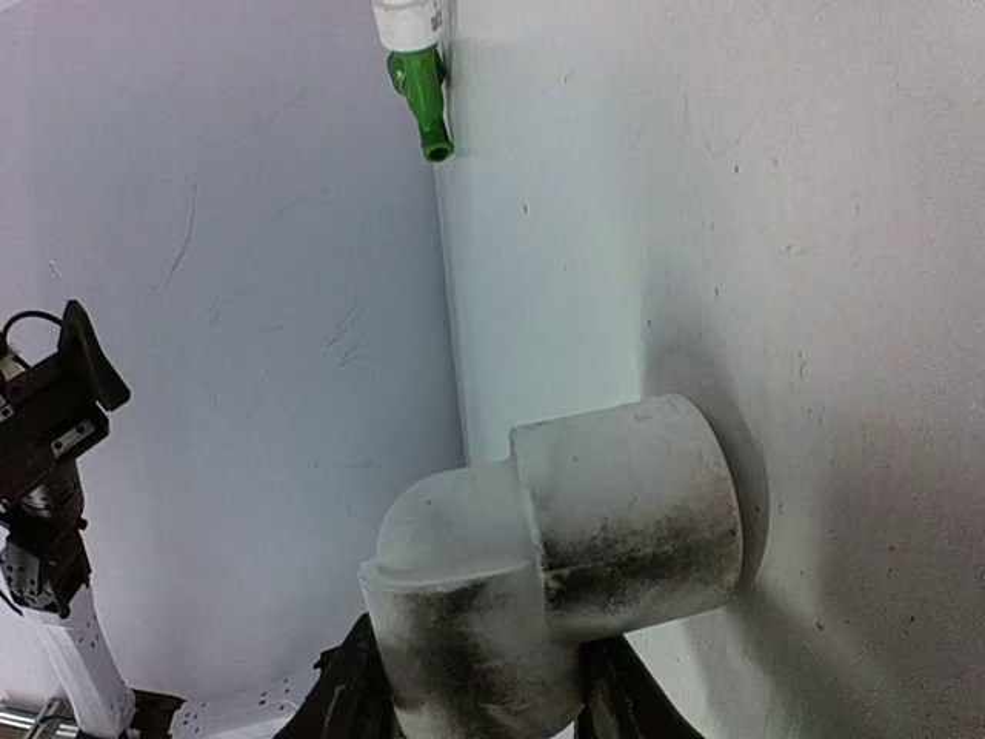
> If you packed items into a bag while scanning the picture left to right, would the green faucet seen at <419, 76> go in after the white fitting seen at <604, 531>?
no
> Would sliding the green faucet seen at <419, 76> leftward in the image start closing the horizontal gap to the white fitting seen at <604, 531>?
no
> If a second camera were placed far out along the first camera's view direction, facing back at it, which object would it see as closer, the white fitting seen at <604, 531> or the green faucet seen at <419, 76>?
the green faucet
